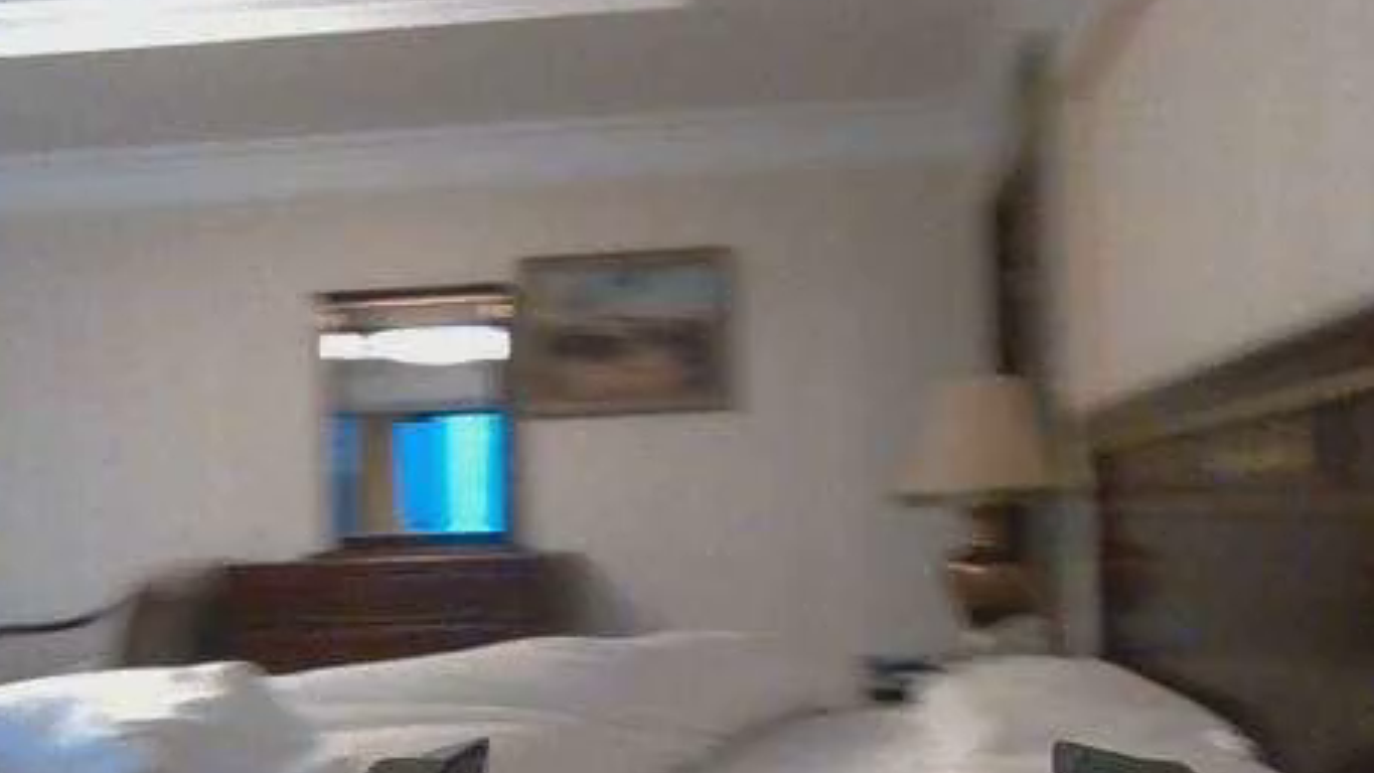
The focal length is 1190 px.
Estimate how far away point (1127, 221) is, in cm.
235.3
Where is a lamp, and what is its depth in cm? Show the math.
Position in the image: (982, 454)
Edges: (954, 600), (1023, 381)
Size in pixels = sqrt((1023 - 954)^2 + (600 - 381)^2) = 230 px
True size: about 58.0 cm
Depth = focal length * true size / size in pixels = 1190 * 58.0 / 230 = 300.1 cm
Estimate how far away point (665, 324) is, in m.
4.367
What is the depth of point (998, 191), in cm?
408.0
